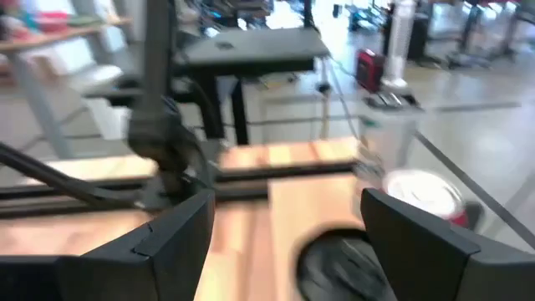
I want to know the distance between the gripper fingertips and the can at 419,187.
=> 157 millimeters
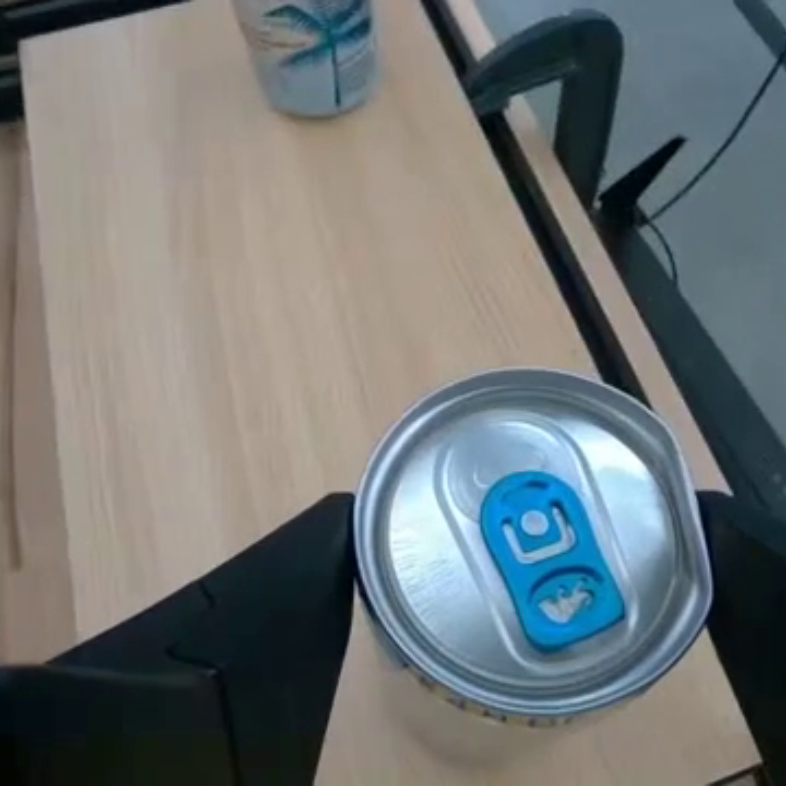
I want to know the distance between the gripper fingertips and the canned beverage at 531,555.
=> 13 millimeters
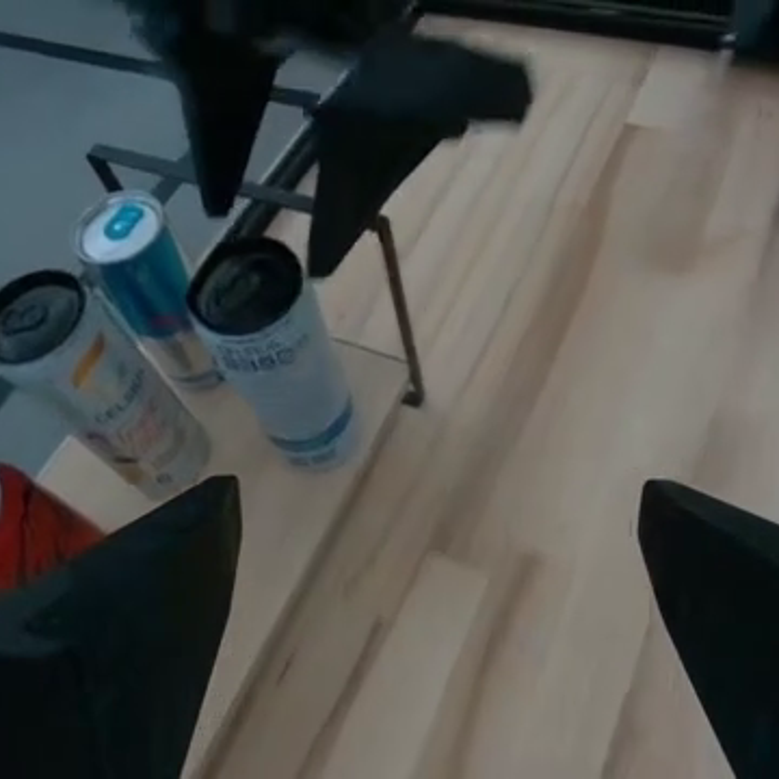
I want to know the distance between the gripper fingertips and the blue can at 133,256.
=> 312 millimeters
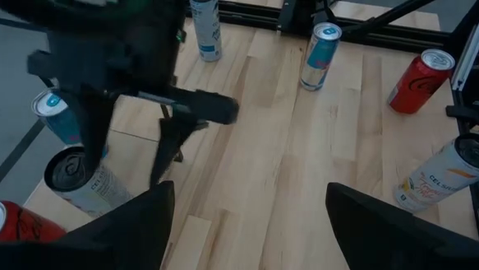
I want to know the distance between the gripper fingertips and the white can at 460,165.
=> 354 millimeters
